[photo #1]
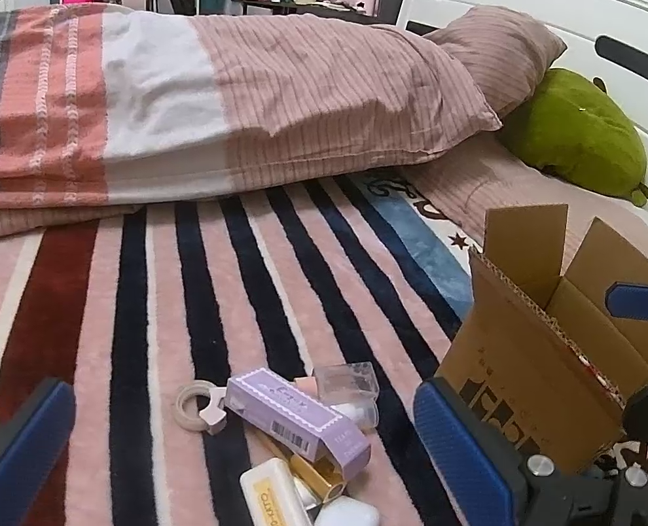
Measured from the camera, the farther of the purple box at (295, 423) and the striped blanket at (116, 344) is the striped blanket.
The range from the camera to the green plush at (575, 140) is 61.6 centimeters.
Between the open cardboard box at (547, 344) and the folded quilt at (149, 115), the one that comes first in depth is the open cardboard box.
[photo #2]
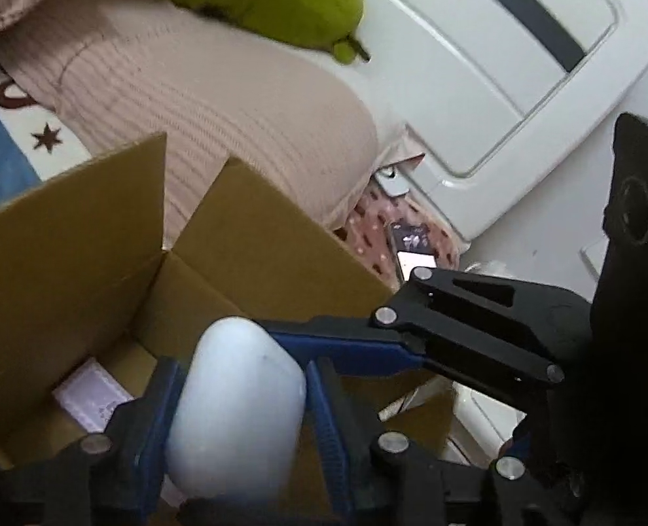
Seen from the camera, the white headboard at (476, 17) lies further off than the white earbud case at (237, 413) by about 41.9 centimeters.
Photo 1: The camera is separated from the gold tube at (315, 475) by 24.7 centimeters.
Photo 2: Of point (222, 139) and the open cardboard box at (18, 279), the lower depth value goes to the open cardboard box at (18, 279).
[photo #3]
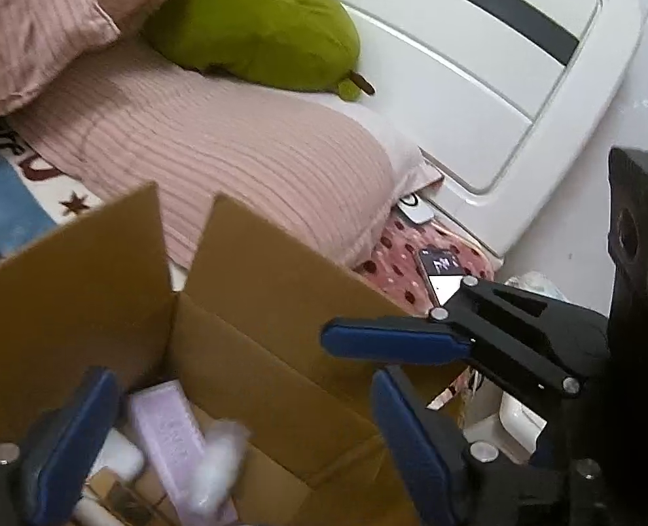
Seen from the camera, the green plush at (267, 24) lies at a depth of 47.7 centimeters.
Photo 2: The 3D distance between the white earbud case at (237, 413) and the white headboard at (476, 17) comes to 64.8 centimeters.
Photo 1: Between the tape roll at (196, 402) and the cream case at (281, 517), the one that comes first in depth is the cream case.
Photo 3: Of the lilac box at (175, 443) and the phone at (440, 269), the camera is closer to the lilac box.
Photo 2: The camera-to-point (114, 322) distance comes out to 22.0 centimeters.
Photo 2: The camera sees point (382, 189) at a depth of 59.7 centimeters.
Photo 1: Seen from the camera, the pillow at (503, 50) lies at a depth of 58.4 centimeters.
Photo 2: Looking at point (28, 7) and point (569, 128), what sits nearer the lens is point (28, 7).
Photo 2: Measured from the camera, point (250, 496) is 8.7 centimeters away.
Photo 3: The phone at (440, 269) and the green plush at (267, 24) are 40.8 centimeters apart.
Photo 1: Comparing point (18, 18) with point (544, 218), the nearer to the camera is point (544, 218).
